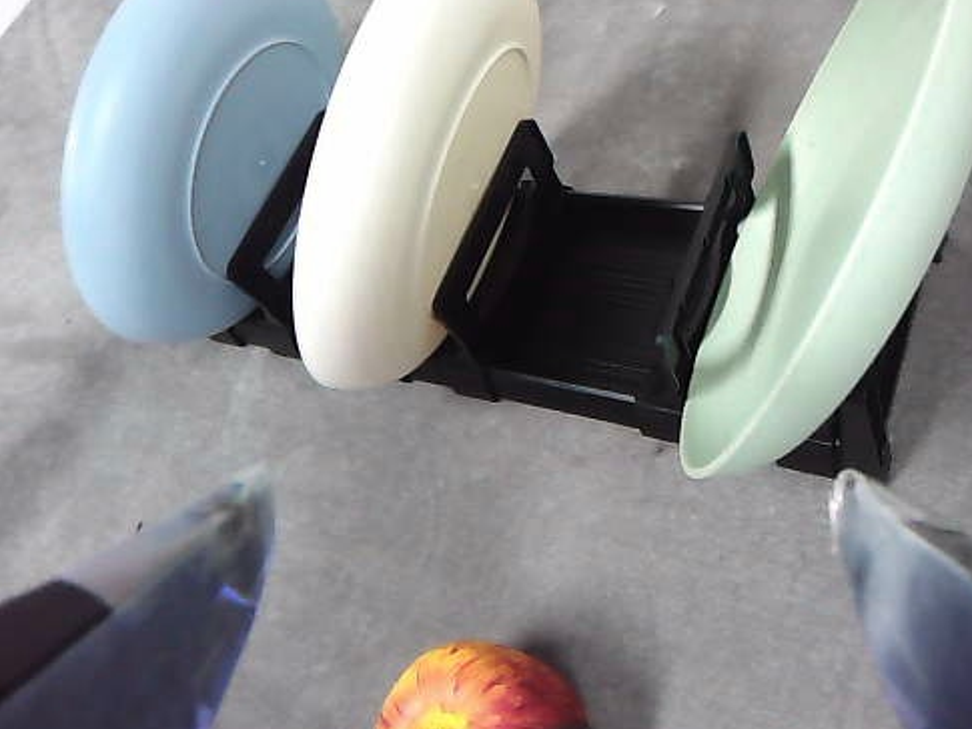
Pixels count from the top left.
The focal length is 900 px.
The lateral correction needed for the rack at pixel <584, 289> is to the right.
The side offset from the fingertips to the apple at pixel <467, 723> works out to 3 centimetres left.
To be level with the rack at pixel <584, 289>, the gripper must still advance 30 centimetres.
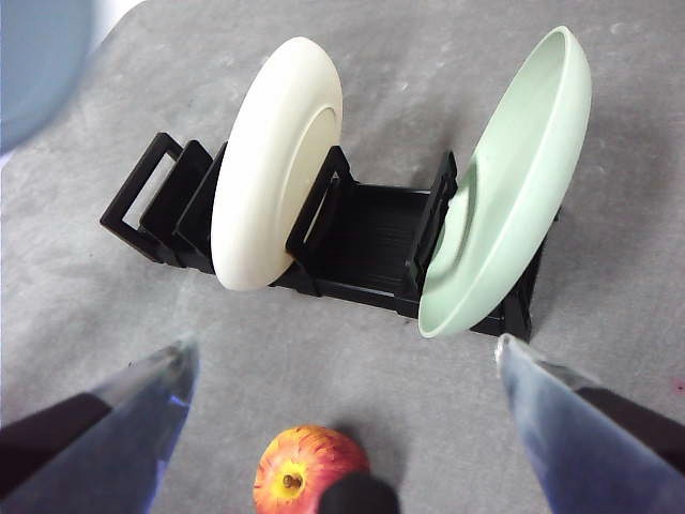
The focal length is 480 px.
The lateral correction needed for the apple at pixel <308, 470> is to the left.
To be level with the apple at pixel <308, 470>, the gripper must still advance 11 centimetres.
